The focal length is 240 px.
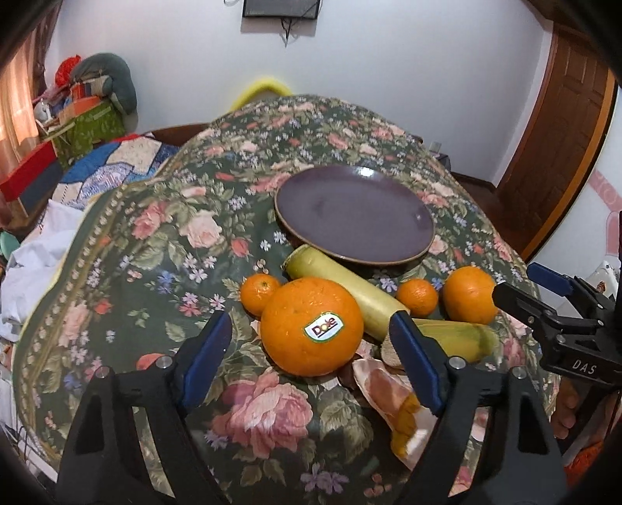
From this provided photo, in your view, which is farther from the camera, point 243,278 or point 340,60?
point 340,60

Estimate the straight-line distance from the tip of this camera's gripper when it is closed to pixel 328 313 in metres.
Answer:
0.010

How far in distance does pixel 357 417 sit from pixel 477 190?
91.83 inches

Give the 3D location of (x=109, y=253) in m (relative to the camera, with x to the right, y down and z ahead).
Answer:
(-0.231, 0.004, 0.202)

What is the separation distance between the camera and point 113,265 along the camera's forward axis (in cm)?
18.8

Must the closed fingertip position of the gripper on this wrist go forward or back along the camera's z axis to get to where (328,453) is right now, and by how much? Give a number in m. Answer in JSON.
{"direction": "back", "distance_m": 0.022}

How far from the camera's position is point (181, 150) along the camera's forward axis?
1.606ft

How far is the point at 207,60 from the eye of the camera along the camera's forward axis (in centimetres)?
95.7

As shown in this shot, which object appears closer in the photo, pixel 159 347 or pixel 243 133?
pixel 159 347

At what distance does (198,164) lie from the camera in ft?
1.054

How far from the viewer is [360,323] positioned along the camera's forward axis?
0.145 metres

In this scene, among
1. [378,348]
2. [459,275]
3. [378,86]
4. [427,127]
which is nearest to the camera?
[378,348]

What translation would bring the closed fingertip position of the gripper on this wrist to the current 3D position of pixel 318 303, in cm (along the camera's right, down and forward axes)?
(0.4, -0.4, 0.6)

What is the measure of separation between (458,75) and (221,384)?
76.72 inches

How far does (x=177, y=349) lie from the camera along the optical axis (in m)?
0.137

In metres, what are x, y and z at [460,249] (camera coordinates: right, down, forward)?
(0.200, -0.002, 0.277)

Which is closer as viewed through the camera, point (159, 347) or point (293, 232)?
point (159, 347)

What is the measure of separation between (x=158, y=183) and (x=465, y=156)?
2174 millimetres

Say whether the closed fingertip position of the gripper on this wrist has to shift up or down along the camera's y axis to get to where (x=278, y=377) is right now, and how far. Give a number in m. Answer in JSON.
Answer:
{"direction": "down", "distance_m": 0.051}

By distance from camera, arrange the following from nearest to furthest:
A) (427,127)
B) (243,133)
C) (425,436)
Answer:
(425,436) < (243,133) < (427,127)

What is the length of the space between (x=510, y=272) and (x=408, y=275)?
0.728ft

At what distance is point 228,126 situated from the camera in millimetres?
530

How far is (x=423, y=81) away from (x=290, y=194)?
61.95 inches

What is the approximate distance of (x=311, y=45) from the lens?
0.986 meters

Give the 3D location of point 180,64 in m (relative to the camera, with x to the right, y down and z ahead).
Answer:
(-0.774, -1.100, 0.925)

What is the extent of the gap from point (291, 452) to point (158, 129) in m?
1.052

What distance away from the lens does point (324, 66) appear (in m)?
1.097
